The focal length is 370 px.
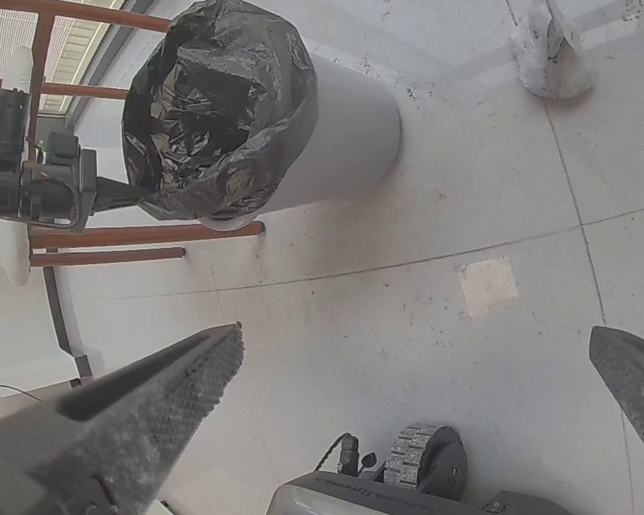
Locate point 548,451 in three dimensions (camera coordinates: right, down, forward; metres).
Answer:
(0.288, 0.287, 0.434)

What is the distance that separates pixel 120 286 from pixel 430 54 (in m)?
1.49

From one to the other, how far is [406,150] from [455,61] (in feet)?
0.47

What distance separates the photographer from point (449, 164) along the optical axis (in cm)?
45.0

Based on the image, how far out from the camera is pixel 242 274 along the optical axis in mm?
830

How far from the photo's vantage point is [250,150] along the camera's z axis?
0.31 metres

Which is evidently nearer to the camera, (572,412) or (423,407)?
(572,412)

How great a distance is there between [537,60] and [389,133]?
0.721 feet

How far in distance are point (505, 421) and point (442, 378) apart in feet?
0.35

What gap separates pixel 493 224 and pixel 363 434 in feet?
1.52

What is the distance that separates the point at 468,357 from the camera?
492 millimetres

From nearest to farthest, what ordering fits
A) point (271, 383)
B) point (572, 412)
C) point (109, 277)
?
point (572, 412) → point (271, 383) → point (109, 277)

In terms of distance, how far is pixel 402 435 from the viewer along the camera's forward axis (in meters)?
0.49

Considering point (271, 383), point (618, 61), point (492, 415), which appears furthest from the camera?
point (271, 383)

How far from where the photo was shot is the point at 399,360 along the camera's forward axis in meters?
0.58

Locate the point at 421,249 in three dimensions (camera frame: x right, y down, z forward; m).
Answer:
(0.138, -0.008, 0.507)

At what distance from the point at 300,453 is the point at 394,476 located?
0.43 m

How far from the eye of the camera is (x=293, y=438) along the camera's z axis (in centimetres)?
83.7

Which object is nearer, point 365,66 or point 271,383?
point 365,66

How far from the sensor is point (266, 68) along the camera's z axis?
29.8cm

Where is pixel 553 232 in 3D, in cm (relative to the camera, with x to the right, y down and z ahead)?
(26.7, -1.9, 37.5)

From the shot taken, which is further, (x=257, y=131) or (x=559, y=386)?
(x=559, y=386)

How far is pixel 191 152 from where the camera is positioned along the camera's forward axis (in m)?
0.43
